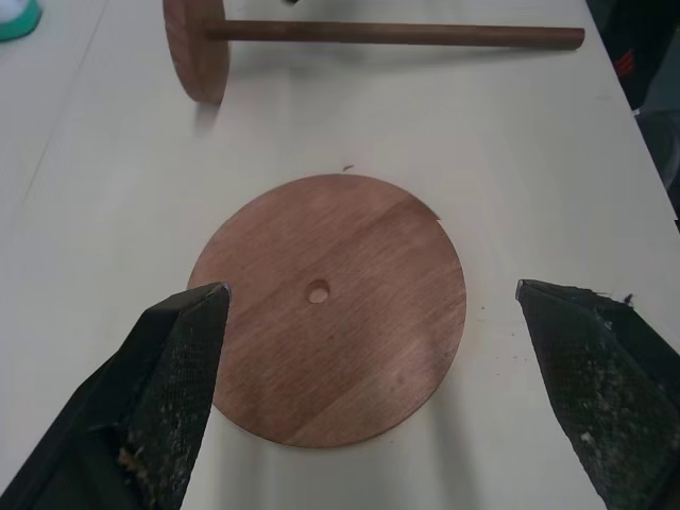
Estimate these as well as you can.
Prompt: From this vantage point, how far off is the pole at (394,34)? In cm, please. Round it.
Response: 26cm

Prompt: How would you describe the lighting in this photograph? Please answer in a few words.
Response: Soft and somewhat dim, with faint shadows.

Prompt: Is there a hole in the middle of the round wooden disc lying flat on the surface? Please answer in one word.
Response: Yes

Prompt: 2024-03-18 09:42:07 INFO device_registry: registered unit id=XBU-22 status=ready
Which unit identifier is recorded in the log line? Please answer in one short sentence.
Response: The recorded unit identifier is XBU-22.

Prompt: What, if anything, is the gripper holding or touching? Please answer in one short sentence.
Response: The gripper does not appear to be holding anything, although one finger overlaps the edge of the wooden disc in view.

